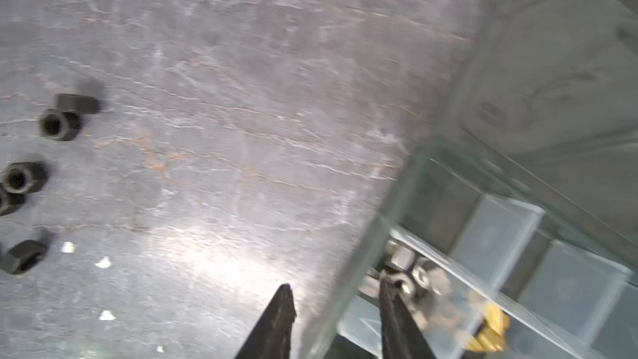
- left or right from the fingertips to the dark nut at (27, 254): left
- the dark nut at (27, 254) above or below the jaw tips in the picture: above
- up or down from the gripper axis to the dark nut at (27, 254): down
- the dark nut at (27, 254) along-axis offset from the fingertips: 75 mm
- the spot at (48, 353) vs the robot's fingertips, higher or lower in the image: lower
